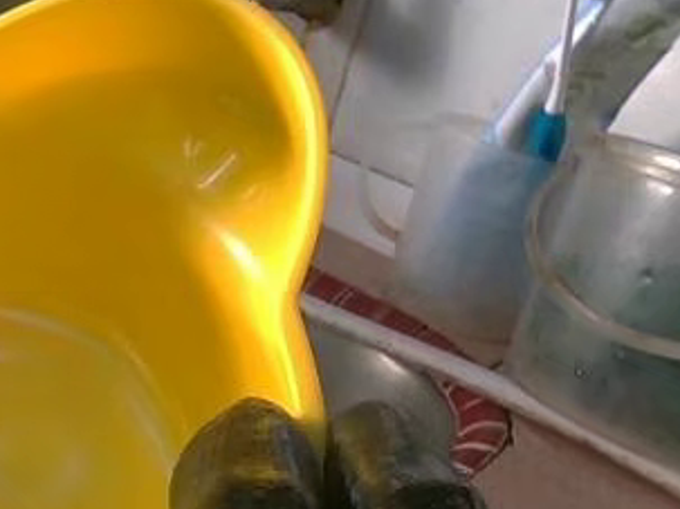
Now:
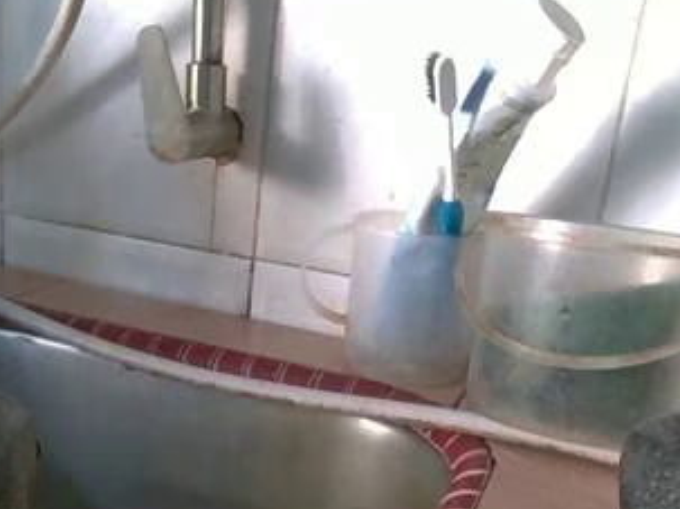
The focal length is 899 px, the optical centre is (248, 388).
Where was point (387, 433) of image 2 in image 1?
[402, 377]
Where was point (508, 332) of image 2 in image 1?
[570, 285]
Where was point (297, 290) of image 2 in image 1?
[354, 192]
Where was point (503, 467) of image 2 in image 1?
[519, 450]
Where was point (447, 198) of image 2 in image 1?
[549, 109]
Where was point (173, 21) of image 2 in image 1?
out of view
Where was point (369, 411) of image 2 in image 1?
[386, 346]
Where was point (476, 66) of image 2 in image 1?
out of view
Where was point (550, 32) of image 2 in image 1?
out of view
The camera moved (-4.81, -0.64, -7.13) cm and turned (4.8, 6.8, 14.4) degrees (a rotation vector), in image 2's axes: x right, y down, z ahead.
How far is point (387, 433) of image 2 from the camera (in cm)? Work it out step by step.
Same point in image 1: (402, 377)
Lens distortion: small
With the camera's turn undone = (402, 377) rotated by (-4.8, -6.8, -14.4) degrees = (297, 427)
Disparity in x = 297 - 387 = -90 px
Pixels from centre = 297 - 248 = 49 px
Depth = (focal length * move right - pixels from centre * move ahead) / disparity = (899 * (-4.81) - 49 * (-7.13)) / (-90) = (-4324.19 - (-349.37)) / (-90) = -3974.82 / (-90) = 44.2 cm
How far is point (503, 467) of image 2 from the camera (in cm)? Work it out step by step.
Same point in image 1: (519, 450)
Lens distortion: small
With the camera's turn undone = (519, 450) rotated by (-4.8, -6.8, -14.4) degrees = (424, 468)
Disparity in x = 424 - 503 = -79 px
Pixels from centre = 424 - 248 = 176 px
Depth = (focal length * move right - pixels from centre * move ahead) / disparity = (899 * (-4.81) - 176 * (-7.13)) / (-79) = (-4324.19 - (-1254.88)) / (-79) = -3069.31 / (-79) = 38.9 cm
